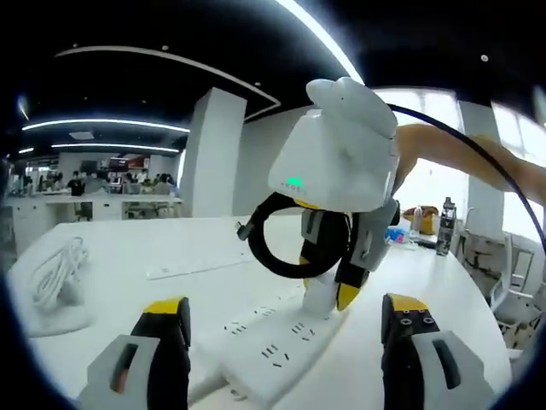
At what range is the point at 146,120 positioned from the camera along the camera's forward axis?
9.993ft

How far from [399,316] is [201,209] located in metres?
2.796

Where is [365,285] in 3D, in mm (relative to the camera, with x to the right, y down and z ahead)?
(171, 145, 318)

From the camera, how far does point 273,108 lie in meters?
2.993

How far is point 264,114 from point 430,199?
10.648 ft

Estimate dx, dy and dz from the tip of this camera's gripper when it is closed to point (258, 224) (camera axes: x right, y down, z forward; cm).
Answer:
(-2.0, -4.1, 5.0)

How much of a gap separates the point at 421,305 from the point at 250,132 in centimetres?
398.4

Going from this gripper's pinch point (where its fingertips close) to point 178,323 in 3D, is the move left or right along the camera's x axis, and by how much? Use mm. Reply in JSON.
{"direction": "left", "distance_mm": 49}

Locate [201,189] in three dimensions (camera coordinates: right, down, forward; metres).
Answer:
(-1.187, -0.374, 2.505)

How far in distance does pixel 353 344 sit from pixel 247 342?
121mm

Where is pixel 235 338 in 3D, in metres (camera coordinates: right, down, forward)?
(-0.049, 0.132, 0.155)

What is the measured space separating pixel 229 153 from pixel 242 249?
2.610 metres

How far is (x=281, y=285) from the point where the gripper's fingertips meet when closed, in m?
0.191

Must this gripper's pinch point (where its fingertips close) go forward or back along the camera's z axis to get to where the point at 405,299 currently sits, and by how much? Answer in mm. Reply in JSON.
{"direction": "back", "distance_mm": 39}

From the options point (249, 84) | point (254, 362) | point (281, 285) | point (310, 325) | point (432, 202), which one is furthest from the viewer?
point (249, 84)

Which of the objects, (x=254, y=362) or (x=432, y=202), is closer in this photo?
(x=254, y=362)

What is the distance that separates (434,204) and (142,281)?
8.109 feet

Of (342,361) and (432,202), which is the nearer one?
(342,361)

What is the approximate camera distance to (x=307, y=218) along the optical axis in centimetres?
20.4

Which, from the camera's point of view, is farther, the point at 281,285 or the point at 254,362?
the point at 281,285

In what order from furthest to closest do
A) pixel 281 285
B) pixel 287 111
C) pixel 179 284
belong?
pixel 287 111, pixel 281 285, pixel 179 284

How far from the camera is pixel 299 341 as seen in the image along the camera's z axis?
162 mm

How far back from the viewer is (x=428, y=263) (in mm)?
441

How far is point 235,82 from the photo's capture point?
2.234 meters

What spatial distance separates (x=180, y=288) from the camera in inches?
9.41

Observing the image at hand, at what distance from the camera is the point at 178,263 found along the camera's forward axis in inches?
12.80

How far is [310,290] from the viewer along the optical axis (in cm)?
20.6
